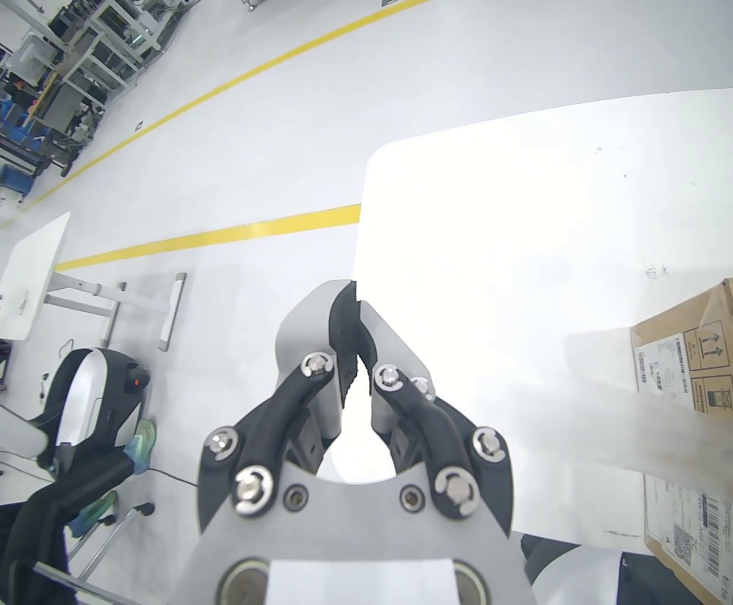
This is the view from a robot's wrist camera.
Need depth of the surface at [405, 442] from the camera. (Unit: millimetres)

82 mm

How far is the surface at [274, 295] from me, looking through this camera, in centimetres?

132.3 cm

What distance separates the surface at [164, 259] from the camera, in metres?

1.787 m

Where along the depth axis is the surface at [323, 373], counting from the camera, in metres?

0.090 m

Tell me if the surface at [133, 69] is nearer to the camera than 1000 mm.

no

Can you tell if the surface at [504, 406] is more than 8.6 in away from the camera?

yes

